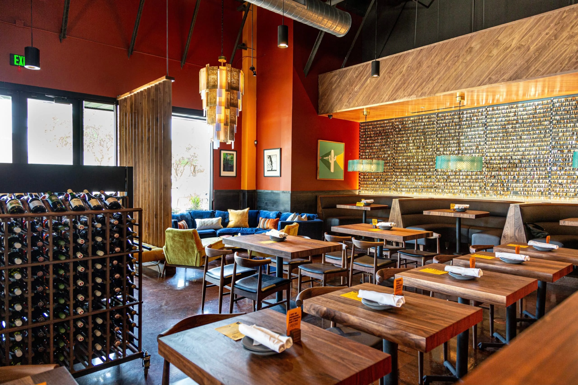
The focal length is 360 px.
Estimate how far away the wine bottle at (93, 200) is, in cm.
254.1
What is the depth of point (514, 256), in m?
2.865
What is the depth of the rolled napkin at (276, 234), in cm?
418.4
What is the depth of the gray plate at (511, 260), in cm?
285.2
